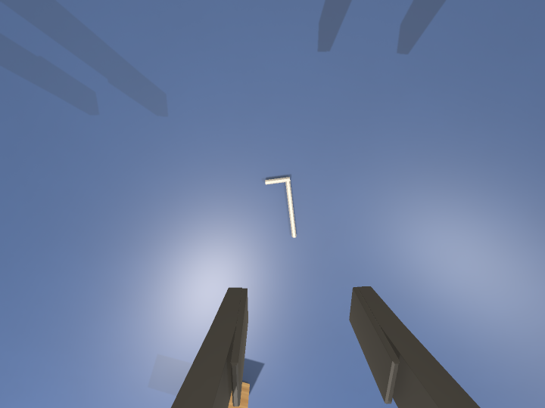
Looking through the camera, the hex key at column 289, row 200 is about 0.169 meters away.
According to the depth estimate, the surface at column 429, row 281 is 0.193 meters from the camera.
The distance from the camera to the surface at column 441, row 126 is 0.157 meters.
